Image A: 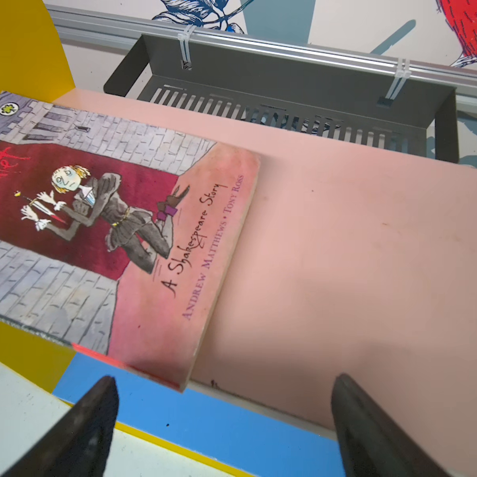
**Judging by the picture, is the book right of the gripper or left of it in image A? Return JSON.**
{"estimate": "left"}

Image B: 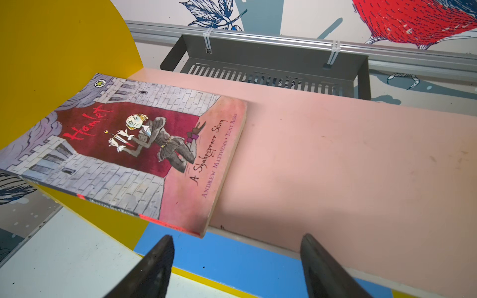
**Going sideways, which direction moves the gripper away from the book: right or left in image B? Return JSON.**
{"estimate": "right"}

